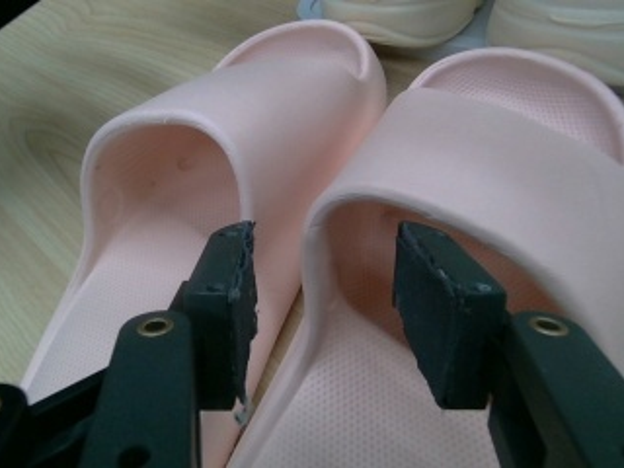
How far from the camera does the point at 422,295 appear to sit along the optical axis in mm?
84

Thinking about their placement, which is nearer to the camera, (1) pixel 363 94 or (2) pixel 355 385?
(2) pixel 355 385

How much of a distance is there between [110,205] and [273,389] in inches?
4.22

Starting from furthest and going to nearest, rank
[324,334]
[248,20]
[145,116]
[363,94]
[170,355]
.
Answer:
1. [248,20]
2. [363,94]
3. [324,334]
4. [145,116]
5. [170,355]

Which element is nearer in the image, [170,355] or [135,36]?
[170,355]

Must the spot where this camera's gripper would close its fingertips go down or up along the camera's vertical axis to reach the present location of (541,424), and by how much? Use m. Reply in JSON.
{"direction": "down", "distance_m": 0.018}

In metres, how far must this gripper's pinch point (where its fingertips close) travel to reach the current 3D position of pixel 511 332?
0.05

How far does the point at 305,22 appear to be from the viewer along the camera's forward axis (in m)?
0.22

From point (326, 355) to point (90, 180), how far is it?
0.397ft

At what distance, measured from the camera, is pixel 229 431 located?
6.17 inches

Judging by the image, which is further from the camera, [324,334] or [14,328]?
[14,328]

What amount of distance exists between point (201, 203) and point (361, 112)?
8.6 centimetres

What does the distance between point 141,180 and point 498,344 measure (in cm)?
16.8

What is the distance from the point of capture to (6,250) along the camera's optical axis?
0.24 meters

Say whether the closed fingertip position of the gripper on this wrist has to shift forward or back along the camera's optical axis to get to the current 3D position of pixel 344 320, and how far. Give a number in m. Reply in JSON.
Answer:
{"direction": "forward", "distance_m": 0.058}

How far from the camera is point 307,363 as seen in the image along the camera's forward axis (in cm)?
16.6

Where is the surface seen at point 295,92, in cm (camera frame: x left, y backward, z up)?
(0.7, -16.8, 5.6)

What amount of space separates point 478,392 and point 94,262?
0.17 metres

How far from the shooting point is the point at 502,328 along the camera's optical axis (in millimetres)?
72

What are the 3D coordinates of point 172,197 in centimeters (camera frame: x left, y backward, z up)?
(6.8, -20.2, 1.7)

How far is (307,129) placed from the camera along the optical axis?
0.543 ft

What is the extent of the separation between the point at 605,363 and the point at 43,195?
0.29m

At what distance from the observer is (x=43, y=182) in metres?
0.26

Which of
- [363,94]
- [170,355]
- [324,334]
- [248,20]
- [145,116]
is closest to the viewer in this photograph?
[170,355]

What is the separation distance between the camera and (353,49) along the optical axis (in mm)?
203

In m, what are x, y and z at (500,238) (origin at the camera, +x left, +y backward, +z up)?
(-0.035, -0.081, -0.001)

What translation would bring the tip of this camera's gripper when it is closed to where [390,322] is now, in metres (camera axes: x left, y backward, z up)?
(-0.027, -0.055, -0.028)
